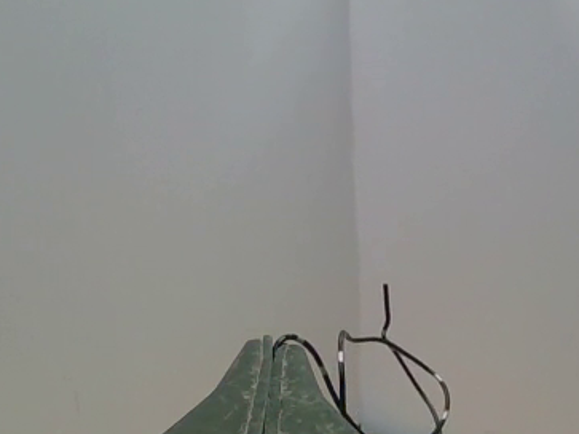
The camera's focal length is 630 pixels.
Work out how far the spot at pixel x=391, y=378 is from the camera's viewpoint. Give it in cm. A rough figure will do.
~108 cm.
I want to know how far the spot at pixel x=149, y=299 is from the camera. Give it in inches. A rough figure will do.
~29 in.
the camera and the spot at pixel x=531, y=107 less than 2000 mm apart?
Yes.
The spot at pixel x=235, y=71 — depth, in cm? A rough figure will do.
~81 cm.
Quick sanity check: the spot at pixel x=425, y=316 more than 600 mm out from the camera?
Yes.
